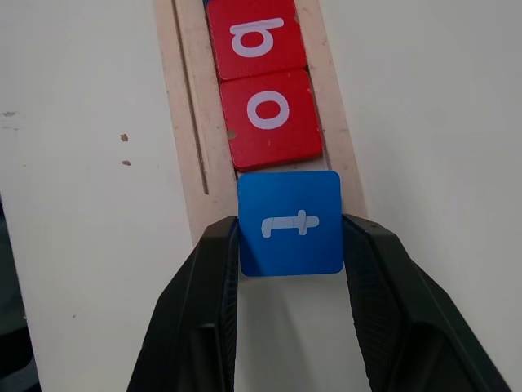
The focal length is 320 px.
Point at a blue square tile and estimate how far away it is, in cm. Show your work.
Location: (290, 218)
Edges: (289, 172), (292, 274)
Size in pixels = √((292 − 289)² + (274 − 172)²) = 102 px
Physical size ≈ 3.1 cm
Distance = focal length × physical size ÷ size in pixels = 320 × 3.1 ÷ 102 = 9.7 cm
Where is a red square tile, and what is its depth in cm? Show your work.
Location: (271, 118)
Edges: (227, 128), (315, 111)
Size in pixels = √((315 − 227)² + (128 − 111)²) = 90 px
Physical size ≈ 3.3 cm
Distance = focal length × physical size ÷ size in pixels = 320 × 3.3 ÷ 90 = 11.7 cm
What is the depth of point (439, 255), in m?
0.129
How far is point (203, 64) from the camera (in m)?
0.126
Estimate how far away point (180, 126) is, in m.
0.128
